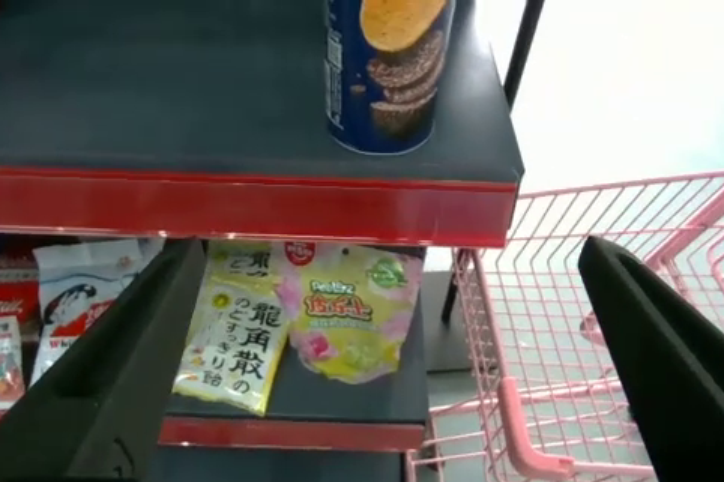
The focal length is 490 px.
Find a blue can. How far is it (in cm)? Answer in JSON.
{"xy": [388, 35], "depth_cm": 22.2}
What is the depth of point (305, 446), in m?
0.640
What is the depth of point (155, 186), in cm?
27.8
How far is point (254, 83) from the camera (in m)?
0.327
